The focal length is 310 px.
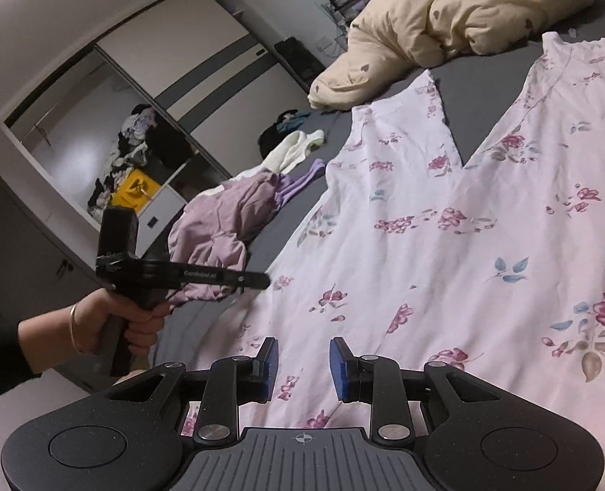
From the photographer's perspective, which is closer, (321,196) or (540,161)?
(540,161)

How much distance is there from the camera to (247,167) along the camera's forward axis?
2.15 metres

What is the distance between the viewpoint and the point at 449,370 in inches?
3.18

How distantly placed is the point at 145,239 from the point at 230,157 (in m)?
0.82

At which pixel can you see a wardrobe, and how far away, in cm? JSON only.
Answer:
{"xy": [140, 109], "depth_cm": 197.4}

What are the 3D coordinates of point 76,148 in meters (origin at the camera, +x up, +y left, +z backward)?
(0.838, 1.842, -1.917)

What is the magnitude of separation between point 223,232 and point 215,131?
1.76 meters

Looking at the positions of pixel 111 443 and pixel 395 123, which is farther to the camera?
pixel 395 123

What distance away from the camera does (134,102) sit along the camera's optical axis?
210.4 centimetres

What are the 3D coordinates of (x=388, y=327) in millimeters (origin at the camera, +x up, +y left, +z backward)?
(-55, -58, -196)

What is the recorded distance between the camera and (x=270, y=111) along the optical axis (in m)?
2.22

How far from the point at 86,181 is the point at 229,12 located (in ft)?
6.10

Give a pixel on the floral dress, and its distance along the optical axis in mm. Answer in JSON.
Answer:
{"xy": [468, 252], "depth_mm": 192}

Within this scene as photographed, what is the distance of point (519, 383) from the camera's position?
109 mm

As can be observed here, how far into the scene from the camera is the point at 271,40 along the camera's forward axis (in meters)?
2.22

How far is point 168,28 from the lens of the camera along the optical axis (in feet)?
5.75

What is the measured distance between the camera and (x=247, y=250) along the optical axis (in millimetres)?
509

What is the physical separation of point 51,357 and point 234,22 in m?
2.71

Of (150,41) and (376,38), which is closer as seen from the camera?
(376,38)
